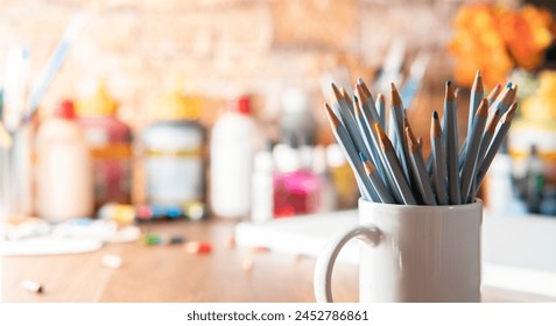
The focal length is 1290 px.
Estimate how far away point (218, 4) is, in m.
1.676
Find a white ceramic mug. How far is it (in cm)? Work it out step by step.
Position in the image: (410, 254)
Opposite edges: (316, 263), (479, 247)
Apparent size = √((479 - 316)² + (263 - 247)²) = 164 px
True size ≈ 11.2 cm
Depth = focal length · true size / apparent size = 1290 · 11.2 / 164 = 88.1 cm
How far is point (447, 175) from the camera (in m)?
0.886
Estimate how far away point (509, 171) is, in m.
1.586
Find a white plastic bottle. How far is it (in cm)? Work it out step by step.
Position in the image: (233, 160)
Opposite edges: (227, 217), (240, 97)
Apparent size = √((240 - 227)² + (217 - 97)²) = 121 px
True size ≈ 14.6 cm
Depth = focal length · true size / apparent size = 1290 · 14.6 / 121 = 155.7 cm
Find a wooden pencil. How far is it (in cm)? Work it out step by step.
Position in the image: (451, 146)
Opposite edges: (449, 82), (454, 204)
Apparent size = √((454 - 449)² + (204 - 82)²) = 122 px
True size ≈ 8.3 cm
Depth = focal length · true size / apparent size = 1290 · 8.3 / 122 = 87.8 cm
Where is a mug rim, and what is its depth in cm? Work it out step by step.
Position in the image: (420, 206)
Opposite edges: (358, 204), (481, 205)
Apparent size = √((481 - 358)² + (205 - 204)²) = 123 px
True size ≈ 8.7 cm
Depth = focal length · true size / apparent size = 1290 · 8.7 / 123 = 91.2 cm
